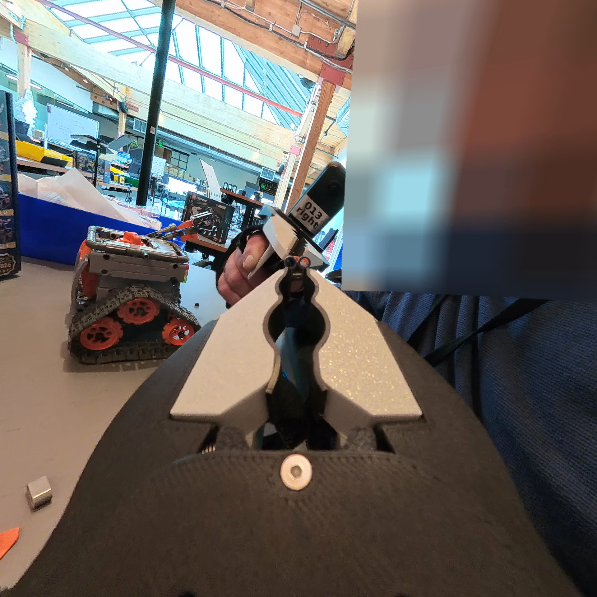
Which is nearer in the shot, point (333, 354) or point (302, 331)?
point (333, 354)

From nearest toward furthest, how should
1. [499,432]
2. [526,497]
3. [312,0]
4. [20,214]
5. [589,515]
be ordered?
[589,515] < [526,497] < [499,432] < [20,214] < [312,0]

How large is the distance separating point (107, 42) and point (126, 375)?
786.1cm

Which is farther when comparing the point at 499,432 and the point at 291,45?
the point at 291,45

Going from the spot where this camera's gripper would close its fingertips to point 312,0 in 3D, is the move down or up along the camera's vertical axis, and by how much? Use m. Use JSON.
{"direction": "up", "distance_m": 3.343}

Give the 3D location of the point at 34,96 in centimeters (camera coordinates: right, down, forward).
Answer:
(-520.0, -398.7, 493.7)

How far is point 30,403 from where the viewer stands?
0.198m

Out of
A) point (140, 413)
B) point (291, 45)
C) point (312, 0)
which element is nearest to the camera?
point (140, 413)

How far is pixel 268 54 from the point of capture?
3400 millimetres

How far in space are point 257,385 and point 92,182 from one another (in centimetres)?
337.5

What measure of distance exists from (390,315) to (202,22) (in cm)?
468.2

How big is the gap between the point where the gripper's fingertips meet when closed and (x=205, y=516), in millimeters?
122

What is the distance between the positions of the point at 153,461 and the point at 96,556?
1.6 cm

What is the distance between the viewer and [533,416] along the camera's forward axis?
176mm

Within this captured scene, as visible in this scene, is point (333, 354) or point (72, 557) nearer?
point (72, 557)

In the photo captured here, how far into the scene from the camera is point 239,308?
0.333 feet

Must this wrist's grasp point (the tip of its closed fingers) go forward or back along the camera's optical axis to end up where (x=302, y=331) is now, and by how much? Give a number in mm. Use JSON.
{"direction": "forward", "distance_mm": 298}

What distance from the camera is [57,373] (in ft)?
0.758

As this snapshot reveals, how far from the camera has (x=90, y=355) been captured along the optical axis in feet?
0.846

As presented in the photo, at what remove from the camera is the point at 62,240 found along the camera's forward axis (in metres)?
0.421

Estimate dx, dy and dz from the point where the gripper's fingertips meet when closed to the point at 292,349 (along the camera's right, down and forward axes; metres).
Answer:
(-0.010, 0.096, 0.244)

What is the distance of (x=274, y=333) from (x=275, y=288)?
0.071ft

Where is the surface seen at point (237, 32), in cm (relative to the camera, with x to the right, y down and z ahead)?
(-79.4, -344.3, 323.8)

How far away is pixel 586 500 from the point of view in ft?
0.463

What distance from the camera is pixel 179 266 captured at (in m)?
0.295

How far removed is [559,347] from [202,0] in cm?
491.3

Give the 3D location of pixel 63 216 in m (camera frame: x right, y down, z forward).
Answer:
(-0.381, -0.133, 0.405)
